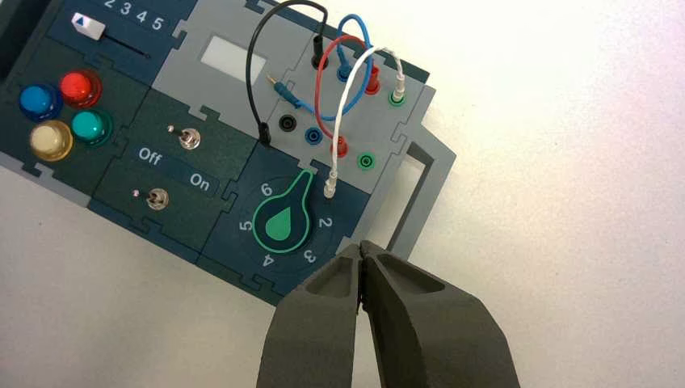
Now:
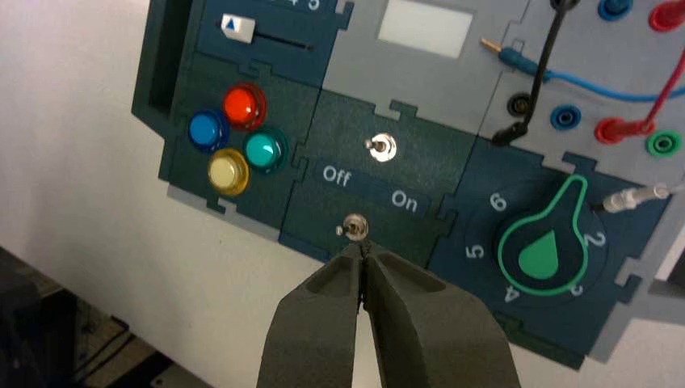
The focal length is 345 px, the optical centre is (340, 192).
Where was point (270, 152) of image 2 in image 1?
[95, 129]
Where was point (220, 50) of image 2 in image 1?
[68, 39]
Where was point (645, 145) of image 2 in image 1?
[356, 161]
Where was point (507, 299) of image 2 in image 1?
[265, 264]
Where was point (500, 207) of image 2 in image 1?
[267, 193]
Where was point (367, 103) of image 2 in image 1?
[184, 104]
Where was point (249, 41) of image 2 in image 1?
[96, 39]
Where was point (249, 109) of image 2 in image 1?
[84, 91]
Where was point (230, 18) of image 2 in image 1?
[81, 17]
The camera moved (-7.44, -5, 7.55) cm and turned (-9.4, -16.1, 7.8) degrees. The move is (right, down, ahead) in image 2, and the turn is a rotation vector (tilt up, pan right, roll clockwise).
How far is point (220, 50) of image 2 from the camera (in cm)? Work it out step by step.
Match in image 1: (68, 39)
Lens distortion: small
Corrected for the turn = (68, 39) rotated by (9.4, 16.1, -7.8) degrees = (167, 29)
Disparity in x = 167 - 220 = -53 px
Pixels from centre = 167 - 340 = -173 px
Depth = (focal length * move right - pixels from centre * move ahead) / disparity = (345 * (-7.44) - (-173) * 7.55) / (-53) = (-2566.8 - (-1306.15)) / (-53) = -1260.65 / (-53) = 23.8 cm
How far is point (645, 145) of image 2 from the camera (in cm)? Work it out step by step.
Match in image 1: (356, 161)
Lens distortion: small
Corrected for the turn = (356, 161) rotated by (9.4, 16.1, -7.8) degrees = (450, 90)
Disparity in x = 450 - 645 = -195 px
Pixels from centre = 450 - 340 = 110 px
Depth = (focal length * move right - pixels from centre * move ahead) / disparity = (345 * (-7.44) - 110 * 7.55) / (-195) = (-2566.8 - 830.5) / (-195) = -3397.3 / (-195) = 17.4 cm
